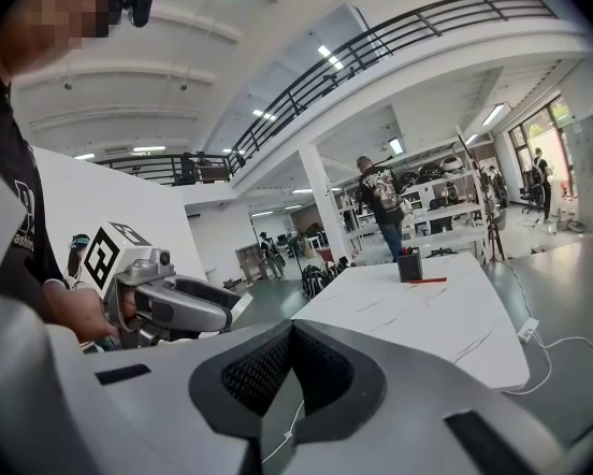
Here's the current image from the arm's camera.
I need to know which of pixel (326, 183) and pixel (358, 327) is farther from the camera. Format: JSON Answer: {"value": "pixel (326, 183)"}
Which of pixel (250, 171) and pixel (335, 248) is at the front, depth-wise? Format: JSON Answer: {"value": "pixel (335, 248)"}
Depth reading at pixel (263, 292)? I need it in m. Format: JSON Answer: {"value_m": 3.64}
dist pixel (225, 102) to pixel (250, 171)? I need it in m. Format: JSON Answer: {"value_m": 2.52}
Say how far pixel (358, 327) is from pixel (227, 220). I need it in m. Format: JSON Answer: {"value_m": 5.14}
